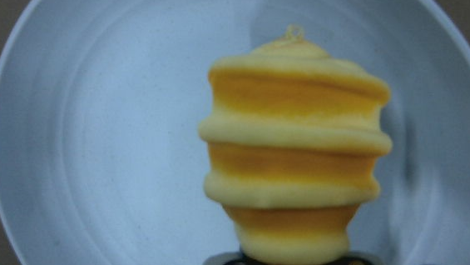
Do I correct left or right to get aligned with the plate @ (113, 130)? left
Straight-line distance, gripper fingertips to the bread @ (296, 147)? ~0.069 m
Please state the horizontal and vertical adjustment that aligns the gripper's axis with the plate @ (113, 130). left 0.080 m and up 0.040 m
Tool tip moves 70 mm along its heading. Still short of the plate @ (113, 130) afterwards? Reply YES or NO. NO
